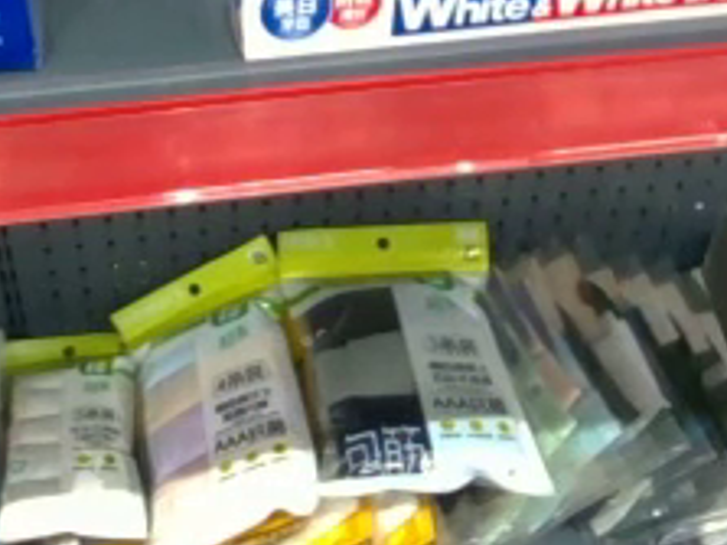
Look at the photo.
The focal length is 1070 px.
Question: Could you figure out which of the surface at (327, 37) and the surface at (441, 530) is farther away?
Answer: The surface at (441, 530).

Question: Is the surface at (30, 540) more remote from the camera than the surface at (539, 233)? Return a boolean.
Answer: False

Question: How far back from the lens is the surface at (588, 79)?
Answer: Approximately 0.423 meters.

